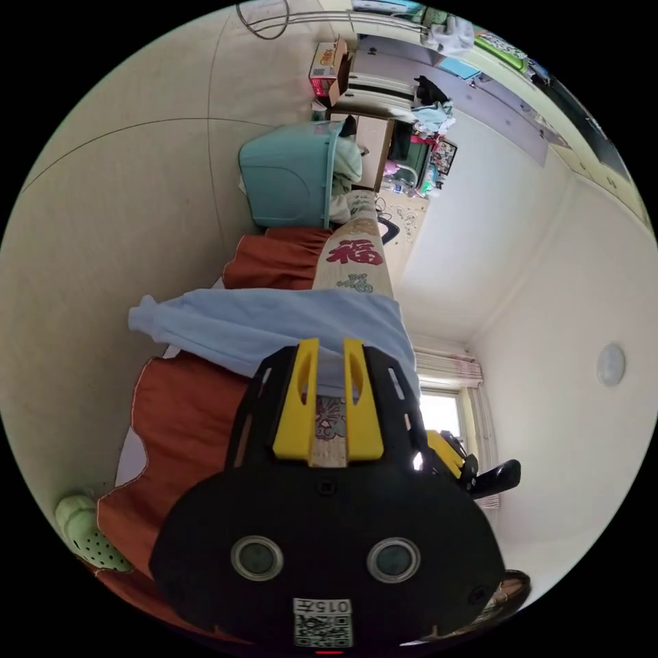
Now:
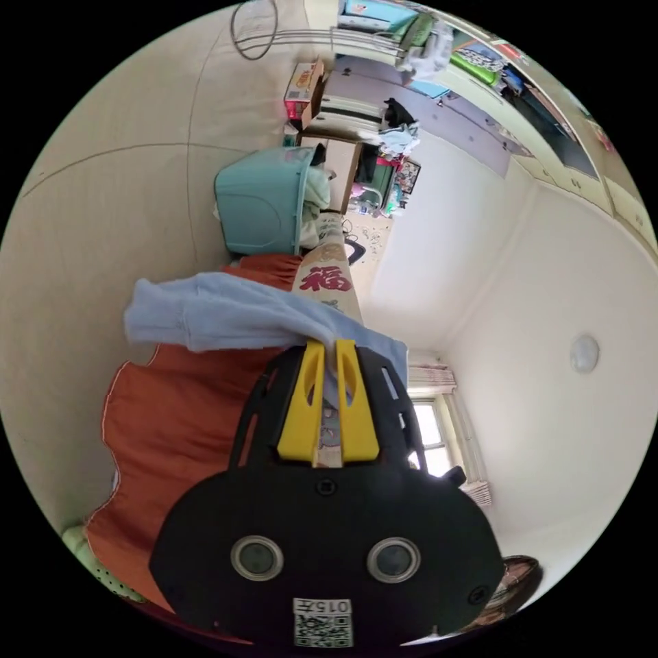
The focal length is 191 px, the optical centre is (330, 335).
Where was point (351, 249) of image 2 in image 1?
[385, 228]
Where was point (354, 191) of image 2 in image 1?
[388, 169]
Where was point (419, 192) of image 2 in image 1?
[454, 176]
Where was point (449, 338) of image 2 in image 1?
[479, 329]
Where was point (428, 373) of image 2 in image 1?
[455, 364]
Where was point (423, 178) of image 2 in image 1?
[459, 160]
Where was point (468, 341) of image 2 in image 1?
[498, 335]
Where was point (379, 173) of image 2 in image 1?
[414, 151]
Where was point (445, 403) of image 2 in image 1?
[468, 397]
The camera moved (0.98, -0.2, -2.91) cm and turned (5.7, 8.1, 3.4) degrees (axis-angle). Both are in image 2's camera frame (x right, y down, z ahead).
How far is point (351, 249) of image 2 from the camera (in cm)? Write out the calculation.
Same point in image 1: (385, 228)
Lens distortion: too large to triangulate
Depth by eye: about 148.8 cm
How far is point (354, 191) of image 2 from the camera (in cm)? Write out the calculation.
Same point in image 1: (388, 169)
Lens distortion: too large to triangulate
Depth by eye: about 134.2 cm
